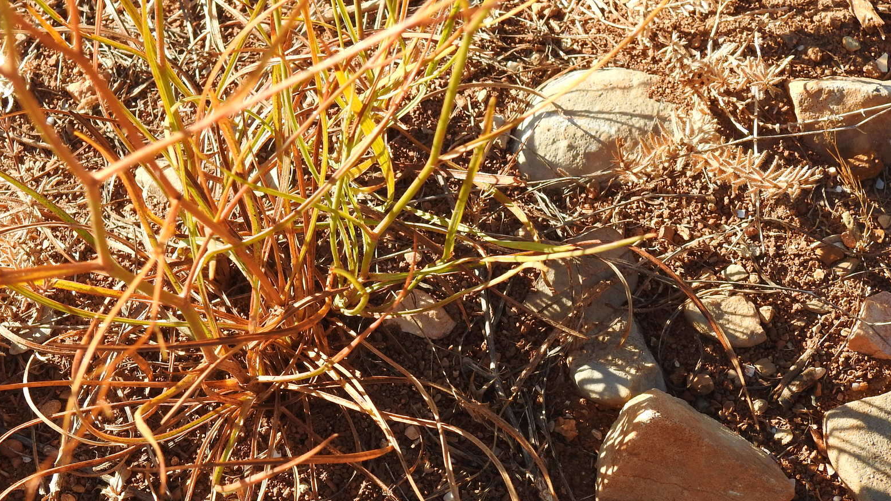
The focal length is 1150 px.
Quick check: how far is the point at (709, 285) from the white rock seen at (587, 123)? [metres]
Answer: 0.087 m.
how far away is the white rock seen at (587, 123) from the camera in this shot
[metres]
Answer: 0.503 m.
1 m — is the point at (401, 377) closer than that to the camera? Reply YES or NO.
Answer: YES.
